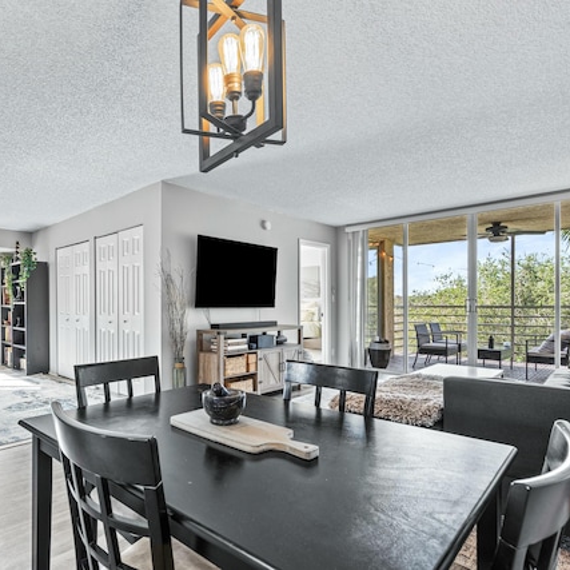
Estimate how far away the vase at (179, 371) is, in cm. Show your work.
Endpoints: (179, 358), (179, 388)
True size ≈ 32.2 cm
Size in the image = 388 − 358 = 30 px
Focal length ≈ 420 px
Distance from the camera = focal length × true size / size in the image = 420 × 32.2 / 30 = 450.8 cm
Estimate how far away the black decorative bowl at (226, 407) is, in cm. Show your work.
Endpoints: (201, 403), (245, 403)
True size ≈ 15.3 cm
Size in the image = 245 − 201 = 44 px
Distance from the camera = focal length × true size / size in the image = 420 × 15.3 / 44 = 146.0 cm
